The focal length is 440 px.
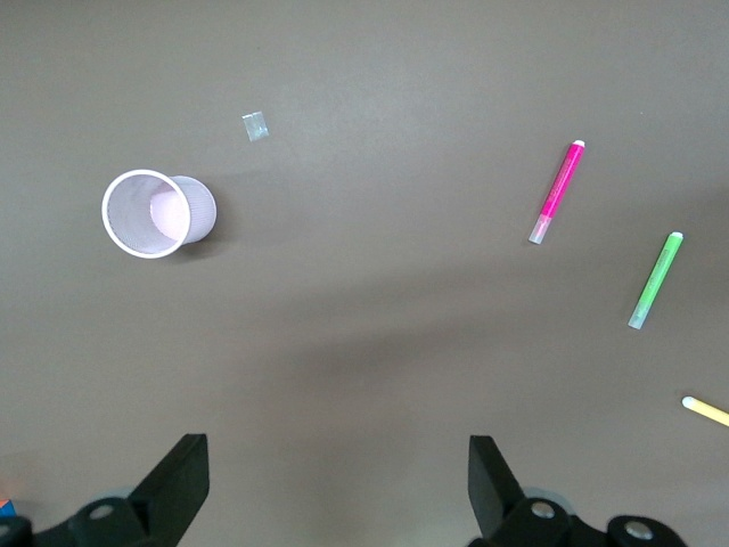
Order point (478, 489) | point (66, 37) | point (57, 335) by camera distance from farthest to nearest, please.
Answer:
1. point (57, 335)
2. point (66, 37)
3. point (478, 489)

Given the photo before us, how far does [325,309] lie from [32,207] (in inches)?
15.00

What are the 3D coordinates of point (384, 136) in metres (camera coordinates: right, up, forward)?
(0.020, 0.170, 0.527)

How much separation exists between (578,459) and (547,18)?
0.569 metres

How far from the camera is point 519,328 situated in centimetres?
57.5

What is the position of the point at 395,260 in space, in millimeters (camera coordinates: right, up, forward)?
(35, 23, 556)

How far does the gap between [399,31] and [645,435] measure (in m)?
0.619

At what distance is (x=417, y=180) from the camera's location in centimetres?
53.8

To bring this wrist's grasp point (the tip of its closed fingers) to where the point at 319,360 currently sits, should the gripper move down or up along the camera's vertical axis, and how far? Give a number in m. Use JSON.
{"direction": "down", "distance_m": 0.046}

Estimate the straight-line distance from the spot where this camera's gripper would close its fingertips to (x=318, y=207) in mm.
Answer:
410

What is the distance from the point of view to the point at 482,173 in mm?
537

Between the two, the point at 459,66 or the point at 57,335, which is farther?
the point at 57,335

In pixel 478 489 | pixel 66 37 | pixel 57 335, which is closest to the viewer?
pixel 478 489

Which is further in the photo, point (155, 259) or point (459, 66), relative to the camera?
point (155, 259)

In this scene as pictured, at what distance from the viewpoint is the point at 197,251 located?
0.551 metres

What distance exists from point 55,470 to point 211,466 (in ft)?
0.708

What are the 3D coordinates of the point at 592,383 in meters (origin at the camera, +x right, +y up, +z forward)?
(0.302, -0.141, 0.590)

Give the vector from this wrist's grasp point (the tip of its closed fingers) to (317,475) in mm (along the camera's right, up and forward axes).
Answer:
(-60, -212, 448)

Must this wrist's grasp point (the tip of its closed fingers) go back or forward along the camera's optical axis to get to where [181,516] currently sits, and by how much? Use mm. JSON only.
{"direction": "back", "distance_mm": 35}

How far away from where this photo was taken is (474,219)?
0.547m

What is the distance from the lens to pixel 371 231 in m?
0.549

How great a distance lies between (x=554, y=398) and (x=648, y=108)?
0.381 metres

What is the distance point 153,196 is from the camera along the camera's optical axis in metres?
0.526

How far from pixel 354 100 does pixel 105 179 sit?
0.317 m

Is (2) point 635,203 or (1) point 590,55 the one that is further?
(2) point 635,203

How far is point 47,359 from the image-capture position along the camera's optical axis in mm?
575

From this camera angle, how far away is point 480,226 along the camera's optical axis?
0.549 metres
